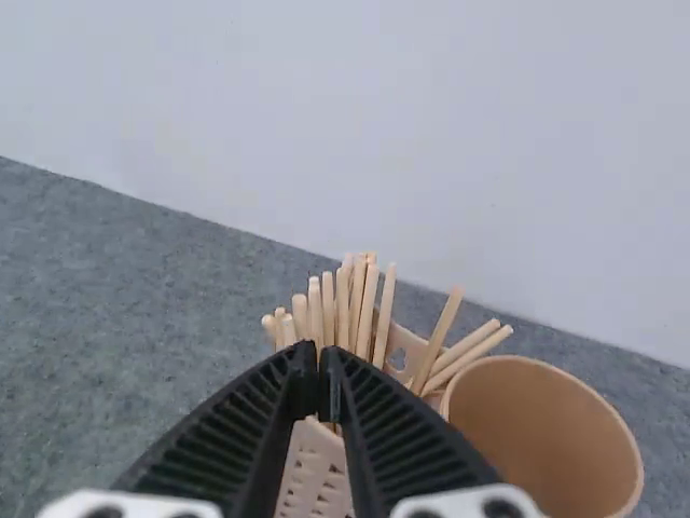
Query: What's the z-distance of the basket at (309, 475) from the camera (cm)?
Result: 21.4cm
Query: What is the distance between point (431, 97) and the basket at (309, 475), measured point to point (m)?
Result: 0.292m
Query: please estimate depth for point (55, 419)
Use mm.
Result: 325mm
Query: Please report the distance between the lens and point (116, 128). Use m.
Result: 0.475m
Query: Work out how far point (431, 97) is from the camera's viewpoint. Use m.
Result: 0.386m
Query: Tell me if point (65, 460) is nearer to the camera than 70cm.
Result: Yes
